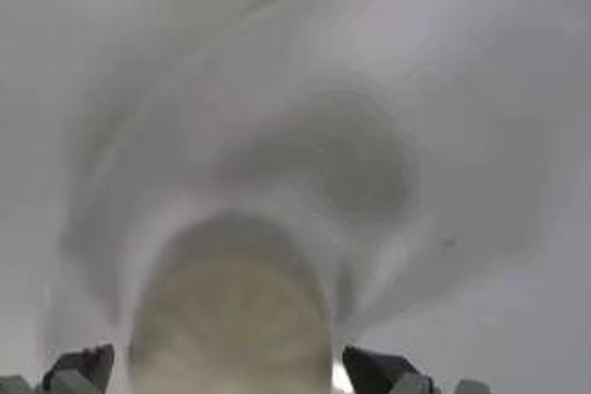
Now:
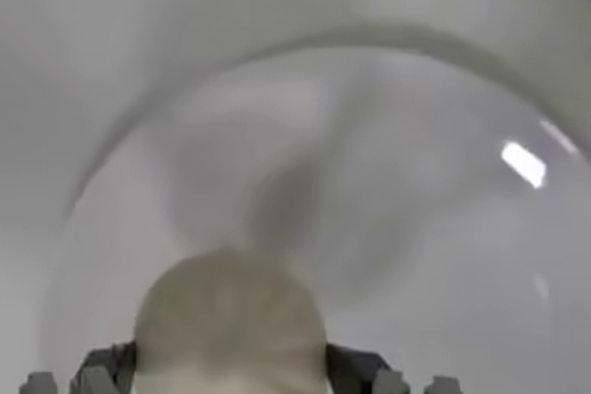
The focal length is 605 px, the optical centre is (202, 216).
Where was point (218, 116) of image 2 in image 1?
[237, 91]
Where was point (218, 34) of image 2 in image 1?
out of view
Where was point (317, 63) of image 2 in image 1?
out of view
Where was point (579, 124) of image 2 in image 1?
out of view
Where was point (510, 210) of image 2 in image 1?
out of view
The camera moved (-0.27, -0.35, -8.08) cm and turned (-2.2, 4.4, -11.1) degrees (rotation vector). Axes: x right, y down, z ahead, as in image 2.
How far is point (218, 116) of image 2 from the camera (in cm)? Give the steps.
In image 1: (237, 91)
Lens distortion: small
Corrected for the turn = (237, 91) rotated by (2.2, -4.4, 11.1) degrees = (217, 72)
Shift in y = 72 - 116 = -44 px
Pixels from centre = 72 - 216 = -144 px
Depth = (focal length * move down - pixels from centre * move ahead) / shift = (605 * (-0.35) - (-144) * (-8.08)) / (-44) = (-211.75 - 1163.52) / (-44) = -1375.27 / (-44) = 31.3 cm
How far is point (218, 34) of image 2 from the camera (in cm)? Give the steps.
In image 1: out of view, so can't triangulate
Depth ≈ 32.4 cm
